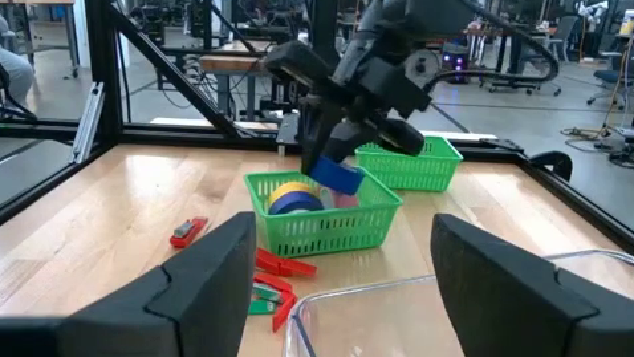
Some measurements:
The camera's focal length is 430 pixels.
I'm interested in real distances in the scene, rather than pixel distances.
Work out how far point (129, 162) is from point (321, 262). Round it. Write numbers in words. Sixteen inches
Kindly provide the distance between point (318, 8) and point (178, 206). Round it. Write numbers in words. Fourteen inches
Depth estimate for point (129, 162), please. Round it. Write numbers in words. Twenty-six inches
